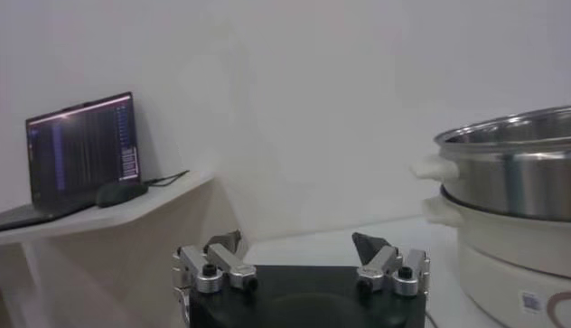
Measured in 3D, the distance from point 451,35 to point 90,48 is 894 mm.
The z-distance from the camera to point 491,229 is 311 mm.
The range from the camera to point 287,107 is 722 mm.
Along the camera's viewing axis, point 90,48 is 796 mm out.
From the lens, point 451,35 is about 625 mm away.
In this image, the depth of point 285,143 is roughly 739 mm.
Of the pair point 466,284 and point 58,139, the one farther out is point 58,139.
